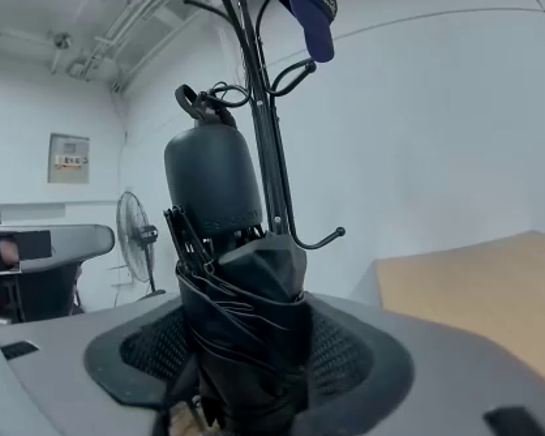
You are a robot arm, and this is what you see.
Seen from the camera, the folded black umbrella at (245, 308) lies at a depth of 0.089 m.
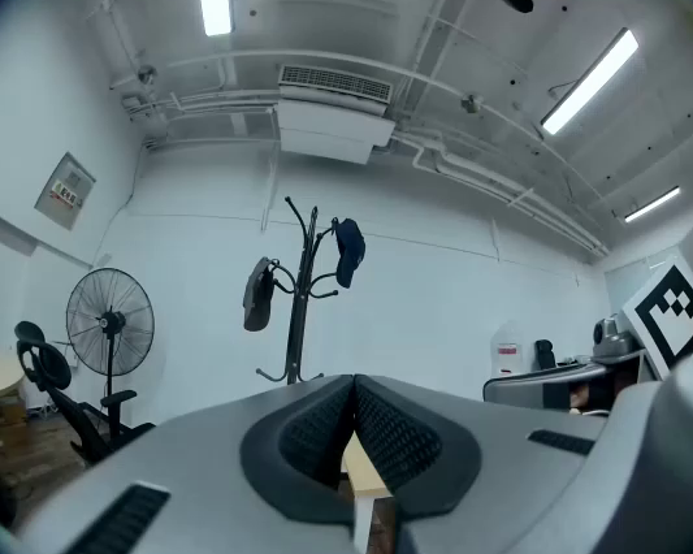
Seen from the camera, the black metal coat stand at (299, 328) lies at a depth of 0.722 m.
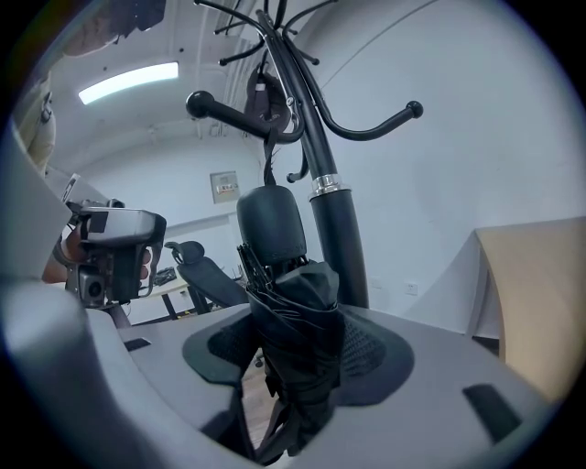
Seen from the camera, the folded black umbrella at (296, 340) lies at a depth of 0.082 m.
